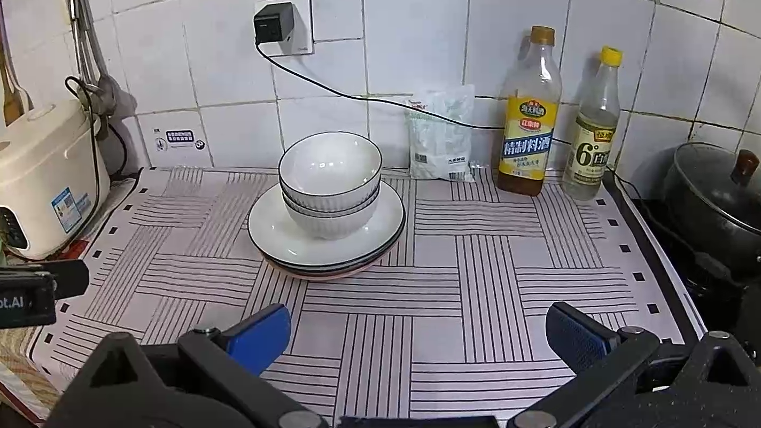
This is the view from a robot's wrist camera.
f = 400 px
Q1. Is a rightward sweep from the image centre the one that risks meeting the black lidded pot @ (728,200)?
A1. yes

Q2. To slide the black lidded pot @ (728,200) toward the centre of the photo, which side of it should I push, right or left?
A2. right

